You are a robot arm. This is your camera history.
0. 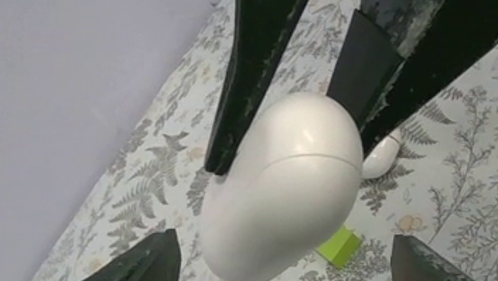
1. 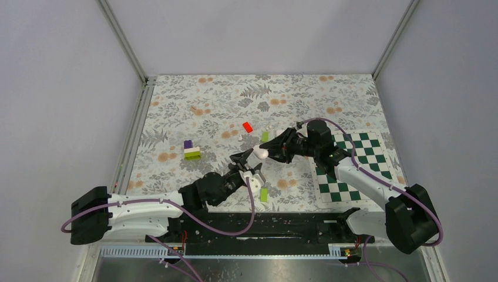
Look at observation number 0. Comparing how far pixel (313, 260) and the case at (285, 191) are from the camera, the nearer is the case at (285, 191).
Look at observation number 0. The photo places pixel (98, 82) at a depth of 71.6 centimeters.
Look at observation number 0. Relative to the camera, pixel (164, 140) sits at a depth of 67.6 centimeters.
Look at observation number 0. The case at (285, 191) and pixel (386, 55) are 5.4 centimeters apart.
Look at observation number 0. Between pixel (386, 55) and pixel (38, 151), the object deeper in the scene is pixel (38, 151).
